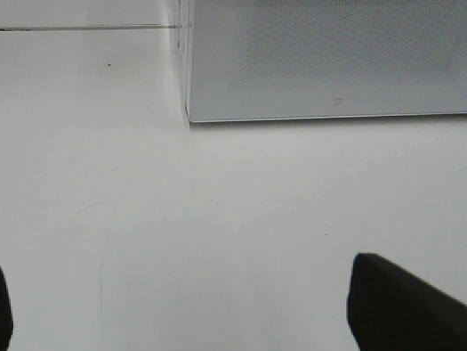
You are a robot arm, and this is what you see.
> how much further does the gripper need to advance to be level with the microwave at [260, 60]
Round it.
16 in.
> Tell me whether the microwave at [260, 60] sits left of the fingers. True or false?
False.
